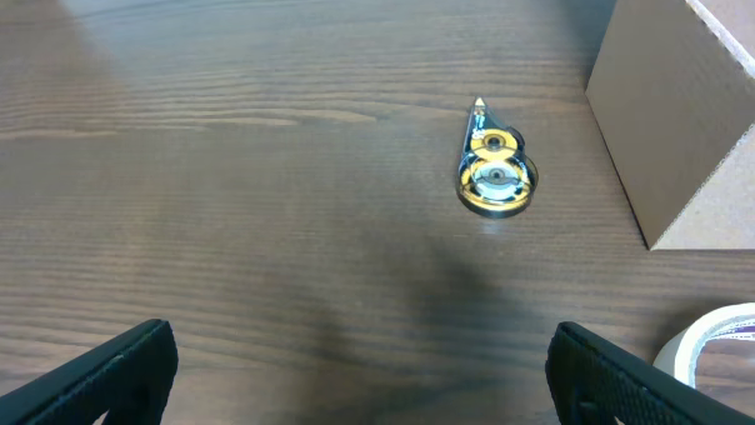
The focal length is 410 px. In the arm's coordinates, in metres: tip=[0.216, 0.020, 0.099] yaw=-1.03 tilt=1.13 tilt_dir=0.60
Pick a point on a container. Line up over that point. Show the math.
Container: at (679, 113)
Going straight down, the gripper lands: below the image
Gap right in the image ≈ 0.140 m
Gap up in the image ≈ 0.109 m
Image right, in the arm's axes = (cos(yaw), sin(yaw)) = (cos(-1.03), sin(-1.03)) = (0.515, -0.857)
Image up, in the arm's axes = (-sin(yaw), cos(yaw)) = (0.857, 0.515)
Move = gap right × image right + gap up × image up = 0.140 × (0.515, -0.857) + 0.109 × (0.857, 0.515) = (0.166, -0.064) m
Target = tip + move = (0.216, 0.020) + (0.166, -0.064) = (0.382, -0.044) m
Distance to move = √(0.166² + (-0.064)²) = 0.178 m
Already lined up (within 0.02 m)? 0.178 ≥ 0.02, so no
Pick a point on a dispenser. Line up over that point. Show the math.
Dispenser: at (494, 174)
Going straight down, the gripper lands: below the image
Gap right in the image ≈ 0.071 m
Gap up in the image ≈ 0.132 m
Image right, in the arm's axes = (cos(yaw), sin(yaw)) = (cos(-1.03), sin(-1.03)) = (0.515, -0.857)
Image up, in the arm's axes = (-sin(yaw), cos(yaw)) = (0.857, 0.515)
Move = gap right × image right + gap up × image up = 0.071 × (0.515, -0.857) + 0.132 × (0.857, 0.515) = (0.150, 0.007) m
Target = tip + move = (0.216, 0.020) + (0.150, 0.007) = (0.366, 0.027) m
Distance to move = √(0.150² + 0.007²) = 0.150 m
Already lined up (within 0.02 m)? 0.150 ≥ 0.02, so no
